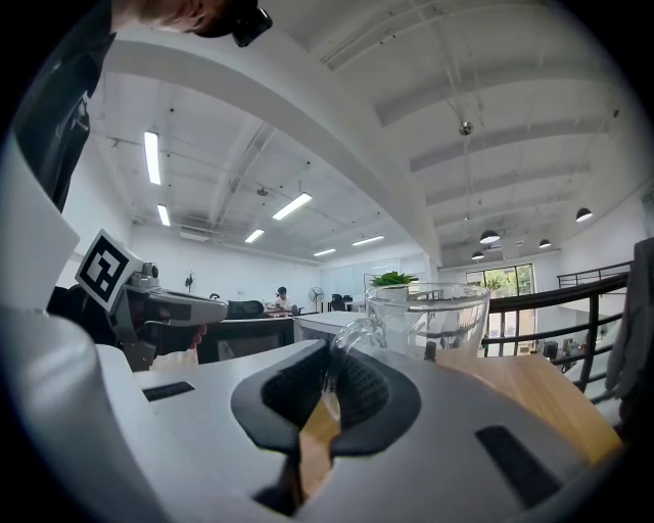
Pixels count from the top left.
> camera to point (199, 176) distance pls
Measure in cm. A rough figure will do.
It's roughly 258 cm from the lens.
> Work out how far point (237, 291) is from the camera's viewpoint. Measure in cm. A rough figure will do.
The depth is 530 cm.
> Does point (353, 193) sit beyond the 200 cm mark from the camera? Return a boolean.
true
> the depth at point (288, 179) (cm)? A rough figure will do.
It's about 337 cm away.
